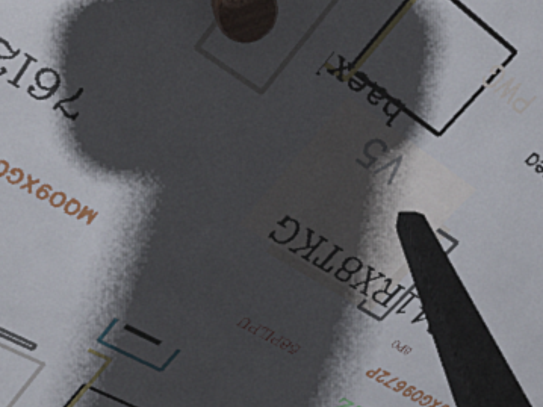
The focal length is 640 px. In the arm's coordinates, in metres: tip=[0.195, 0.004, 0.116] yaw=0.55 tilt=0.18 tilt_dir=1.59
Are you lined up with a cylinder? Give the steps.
Cylinder: at (244, 6)
Spot straight below the gripper: (167, 27)
Offset right in the image ≈ 0.030 m
Offset up in the image ≈ 0.012 m
Image right, in the arm's axes = (cos(yaw), sin(yaw)) = (cos(0.55), sin(0.55)) = (0.853, 0.523)
Image up, in the arm's axes = (-sin(yaw), cos(yaw)) = (-0.523, 0.853)
Move = offset right · image right + offset up · image up = 0.030 · (0.853, 0.523) + 0.012 · (-0.523, 0.853) = (0.019, 0.026) m
New position = tip + move = (0.195, 0.004) + (0.019, 0.026) = (0.214, 0.030) m
Distance to move = √(0.019² + 0.026²) = 0.032 m
Lined up (within 0.02 m)? 0.032 ≥ 0.02, so no
